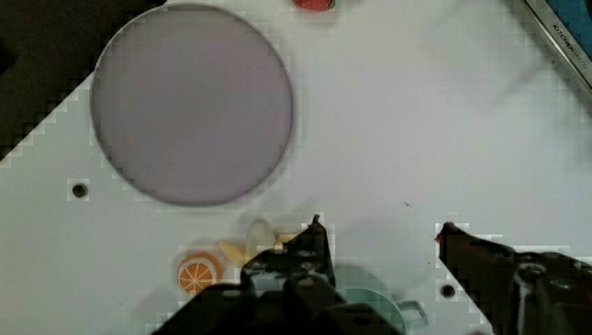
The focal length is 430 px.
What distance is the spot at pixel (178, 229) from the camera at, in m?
That's 0.535 meters.
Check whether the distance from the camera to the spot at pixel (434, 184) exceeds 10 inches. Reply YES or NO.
YES
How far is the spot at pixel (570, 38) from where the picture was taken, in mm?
533 millimeters from the camera.
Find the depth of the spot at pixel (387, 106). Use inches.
Around 21.6 inches.
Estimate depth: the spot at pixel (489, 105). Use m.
Close to 0.551 meters.
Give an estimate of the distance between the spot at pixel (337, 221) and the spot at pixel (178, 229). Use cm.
Just about 19.8 centimeters.
